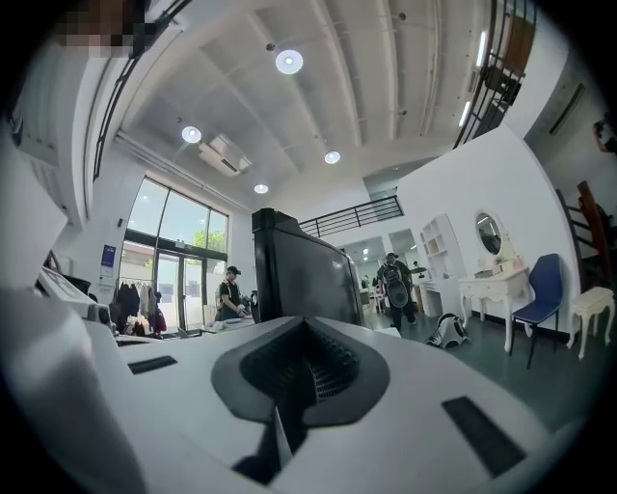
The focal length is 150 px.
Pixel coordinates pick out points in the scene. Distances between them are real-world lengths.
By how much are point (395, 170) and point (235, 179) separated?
6892 mm

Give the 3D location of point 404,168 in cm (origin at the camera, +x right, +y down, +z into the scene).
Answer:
(405.3, -318.2, 497.6)

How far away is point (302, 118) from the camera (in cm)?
399.8

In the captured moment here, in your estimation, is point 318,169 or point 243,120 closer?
point 243,120

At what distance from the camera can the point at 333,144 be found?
5267mm

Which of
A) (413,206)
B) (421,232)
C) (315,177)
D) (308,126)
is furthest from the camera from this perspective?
(315,177)

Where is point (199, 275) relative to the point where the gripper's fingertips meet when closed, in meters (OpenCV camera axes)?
(-3.567, 0.968, 3.988)

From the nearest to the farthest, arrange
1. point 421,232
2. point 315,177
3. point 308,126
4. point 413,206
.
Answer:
point 421,232, point 413,206, point 308,126, point 315,177

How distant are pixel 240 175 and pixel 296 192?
2582 mm

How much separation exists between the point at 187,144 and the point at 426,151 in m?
8.742

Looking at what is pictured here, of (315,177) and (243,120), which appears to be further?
(315,177)

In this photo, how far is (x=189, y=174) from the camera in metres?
3.660

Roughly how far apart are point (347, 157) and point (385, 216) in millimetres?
3073

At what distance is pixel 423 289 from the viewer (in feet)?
8.529

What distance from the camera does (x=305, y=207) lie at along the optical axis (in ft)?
19.684

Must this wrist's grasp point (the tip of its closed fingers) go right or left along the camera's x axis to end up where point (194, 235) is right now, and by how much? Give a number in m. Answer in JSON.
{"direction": "left", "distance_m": 3.886}

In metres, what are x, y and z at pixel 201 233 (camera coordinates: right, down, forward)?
(-3.812, -0.420, 4.577)

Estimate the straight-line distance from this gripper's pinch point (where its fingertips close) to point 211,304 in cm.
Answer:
552.7

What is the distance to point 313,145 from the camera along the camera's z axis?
202.34 inches

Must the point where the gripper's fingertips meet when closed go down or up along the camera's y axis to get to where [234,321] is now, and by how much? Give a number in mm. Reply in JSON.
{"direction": "down", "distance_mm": 1099}

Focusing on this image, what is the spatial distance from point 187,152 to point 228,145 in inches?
65.61

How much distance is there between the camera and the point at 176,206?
12.376ft

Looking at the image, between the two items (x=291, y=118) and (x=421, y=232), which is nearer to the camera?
(x=421, y=232)

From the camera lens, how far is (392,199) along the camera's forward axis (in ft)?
15.836

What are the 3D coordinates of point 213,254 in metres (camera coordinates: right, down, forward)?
(-3.455, 0.356, 4.807)

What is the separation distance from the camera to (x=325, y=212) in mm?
5646

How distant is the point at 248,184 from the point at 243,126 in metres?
2.765
